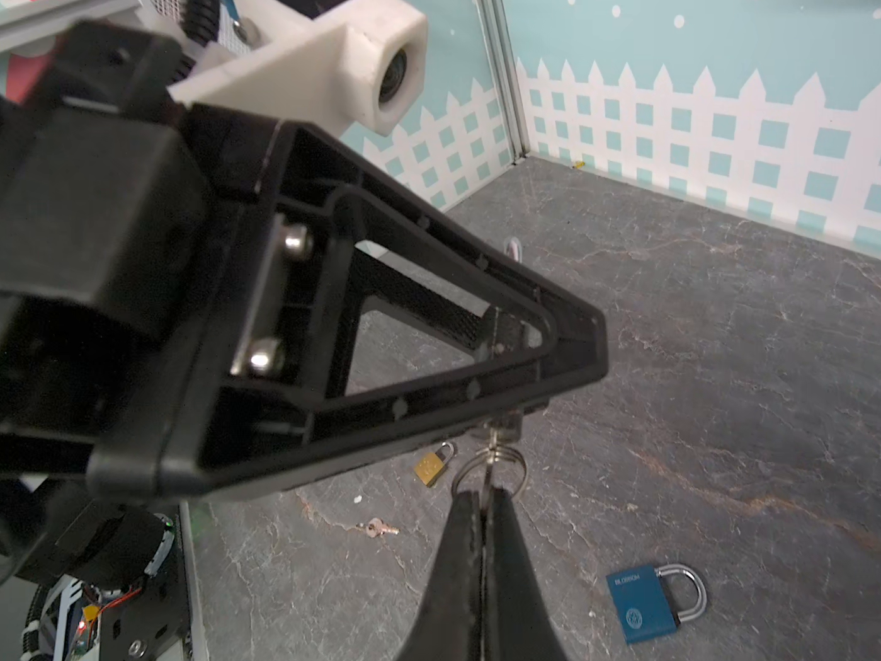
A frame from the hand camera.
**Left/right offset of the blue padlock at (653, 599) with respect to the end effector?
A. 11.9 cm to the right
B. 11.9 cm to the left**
A.

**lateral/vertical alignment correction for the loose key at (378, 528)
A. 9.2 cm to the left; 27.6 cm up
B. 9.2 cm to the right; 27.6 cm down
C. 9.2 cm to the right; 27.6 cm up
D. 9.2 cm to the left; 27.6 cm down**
D.

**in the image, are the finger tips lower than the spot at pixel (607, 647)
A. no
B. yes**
A.

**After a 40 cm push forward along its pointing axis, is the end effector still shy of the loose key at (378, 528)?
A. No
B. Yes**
A.

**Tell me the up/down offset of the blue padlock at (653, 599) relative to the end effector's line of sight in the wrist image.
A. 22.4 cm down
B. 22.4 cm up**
A.

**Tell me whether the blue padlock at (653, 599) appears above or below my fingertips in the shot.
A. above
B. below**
B.

